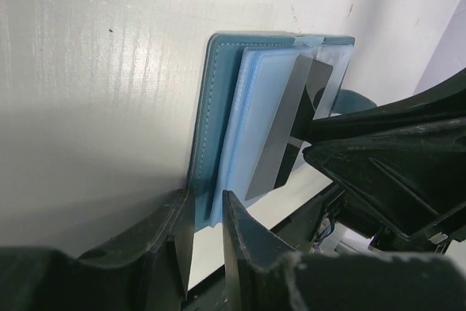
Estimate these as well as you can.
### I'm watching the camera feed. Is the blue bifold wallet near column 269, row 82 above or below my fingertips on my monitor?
In the image, the blue bifold wallet near column 269, row 82 is above the fingertips.

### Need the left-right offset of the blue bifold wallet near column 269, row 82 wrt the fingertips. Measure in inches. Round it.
1 in to the right to line up with the blue bifold wallet near column 269, row 82.

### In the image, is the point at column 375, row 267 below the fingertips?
Yes.

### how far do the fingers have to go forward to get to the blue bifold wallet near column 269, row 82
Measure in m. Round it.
Still 0.04 m.

